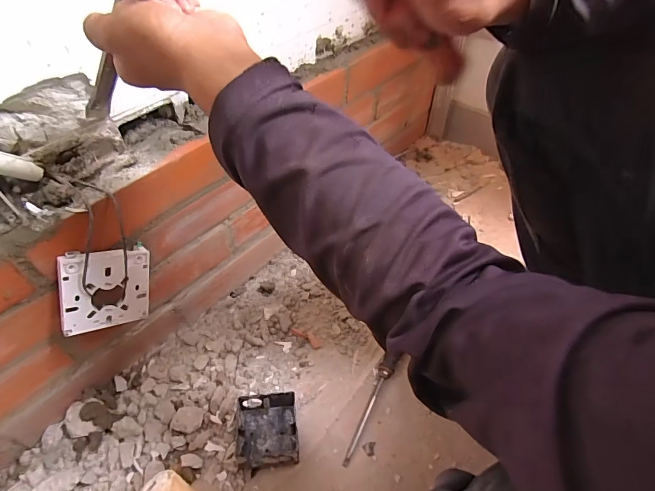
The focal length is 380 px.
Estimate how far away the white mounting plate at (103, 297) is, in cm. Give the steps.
Opposite edges: (58, 291), (149, 291)
Physical span ≈ 9.9 cm
Span in pixels = 149 − 58 = 91 px
Distance = focal length × physical span / span in pixels = 380 × 9.9 / 91 = 41.3 cm
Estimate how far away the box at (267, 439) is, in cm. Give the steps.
Opposite edges: (251, 395), (251, 475)
Physical span ≈ 10.0 cm
Span in pixels = 475 − 395 = 80 px
Distance = focal length × physical span / span in pixels = 380 × 10.0 / 80 = 47.5 cm
